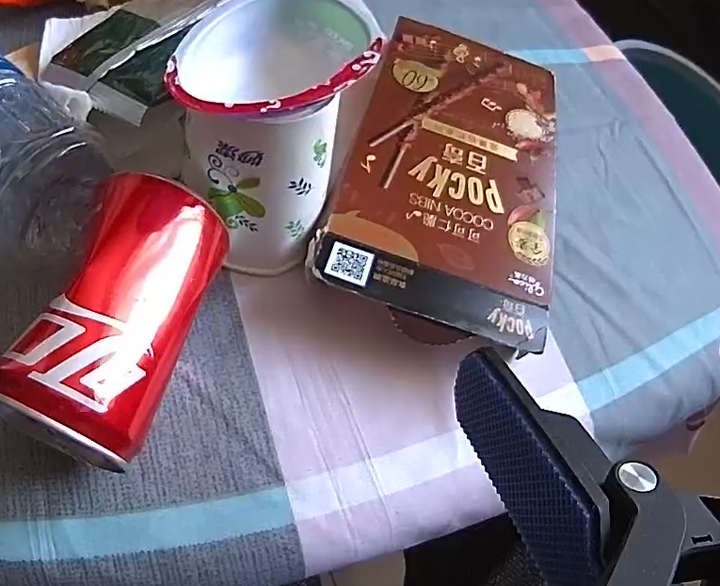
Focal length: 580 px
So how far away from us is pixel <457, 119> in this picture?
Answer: Approximately 11.1 inches
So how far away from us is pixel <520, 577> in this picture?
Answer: Approximately 10.2 inches
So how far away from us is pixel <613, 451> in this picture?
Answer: Approximately 9.9 inches
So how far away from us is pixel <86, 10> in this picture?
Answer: Approximately 12.0 inches
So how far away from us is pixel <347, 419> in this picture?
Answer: Approximately 8.7 inches
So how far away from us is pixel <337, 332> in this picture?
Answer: Approximately 9.4 inches
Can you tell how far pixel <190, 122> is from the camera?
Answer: Approximately 7.4 inches
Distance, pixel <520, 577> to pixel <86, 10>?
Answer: Approximately 16.3 inches
